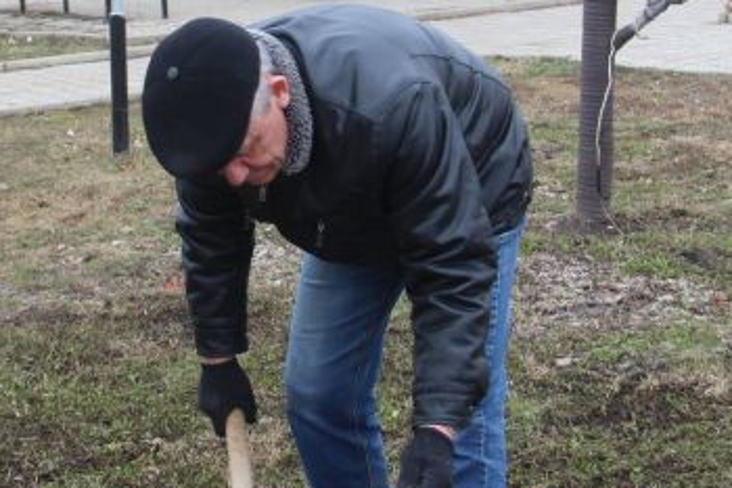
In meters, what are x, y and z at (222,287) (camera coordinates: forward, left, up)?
(3.21, 0.28, -0.09)

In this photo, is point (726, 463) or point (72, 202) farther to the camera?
point (72, 202)

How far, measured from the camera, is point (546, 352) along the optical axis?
16.9ft

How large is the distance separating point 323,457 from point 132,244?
3527 mm

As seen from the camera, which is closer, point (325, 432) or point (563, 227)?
point (325, 432)

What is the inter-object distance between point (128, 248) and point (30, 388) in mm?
1753

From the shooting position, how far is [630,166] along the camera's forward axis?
7903 millimetres

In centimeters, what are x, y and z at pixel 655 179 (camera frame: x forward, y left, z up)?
(760, -132, 30)

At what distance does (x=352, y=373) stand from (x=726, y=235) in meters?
3.60

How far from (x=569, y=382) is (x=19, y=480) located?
1.65 meters

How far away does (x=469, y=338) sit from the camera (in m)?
2.77

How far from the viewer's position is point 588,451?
14.2 feet

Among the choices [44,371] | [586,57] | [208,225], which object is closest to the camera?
[208,225]

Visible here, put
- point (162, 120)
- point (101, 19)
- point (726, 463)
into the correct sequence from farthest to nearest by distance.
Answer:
point (101, 19) > point (726, 463) > point (162, 120)

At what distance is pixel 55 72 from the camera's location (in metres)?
12.0

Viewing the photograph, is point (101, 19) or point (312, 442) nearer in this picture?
point (312, 442)

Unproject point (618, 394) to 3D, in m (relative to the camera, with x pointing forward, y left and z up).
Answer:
(4.75, -0.72, -0.43)

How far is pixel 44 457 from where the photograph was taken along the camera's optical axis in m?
4.36

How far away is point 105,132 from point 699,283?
14.4 ft

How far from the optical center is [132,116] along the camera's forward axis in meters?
9.80

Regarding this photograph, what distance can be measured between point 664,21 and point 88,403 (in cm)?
1029

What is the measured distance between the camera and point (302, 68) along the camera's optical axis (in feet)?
9.01

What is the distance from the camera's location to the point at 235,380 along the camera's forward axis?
10.8 ft
